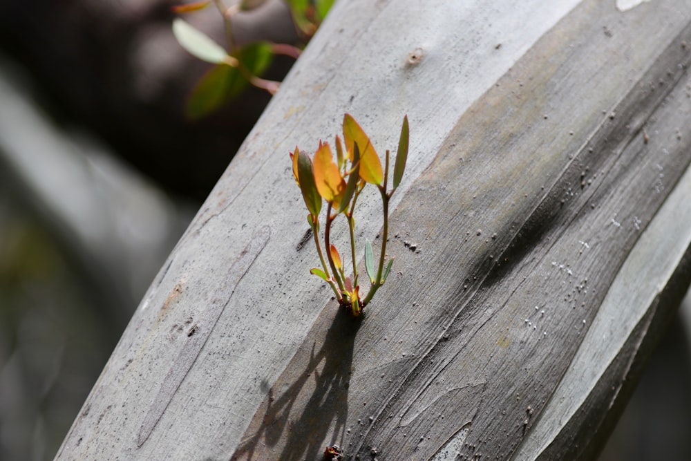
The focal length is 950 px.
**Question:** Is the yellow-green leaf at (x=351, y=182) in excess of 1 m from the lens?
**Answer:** no

